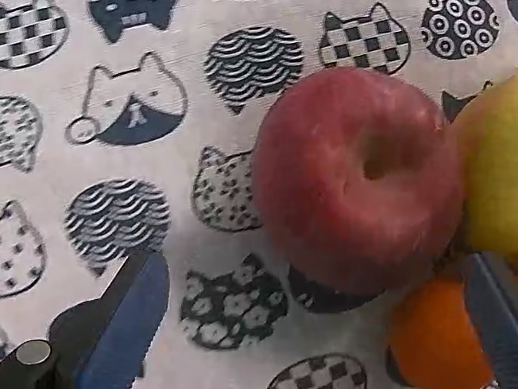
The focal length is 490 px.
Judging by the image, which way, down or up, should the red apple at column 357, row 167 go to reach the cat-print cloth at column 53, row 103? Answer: up
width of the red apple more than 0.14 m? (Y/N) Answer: N
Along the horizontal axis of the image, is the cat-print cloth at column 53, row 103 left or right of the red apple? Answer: left
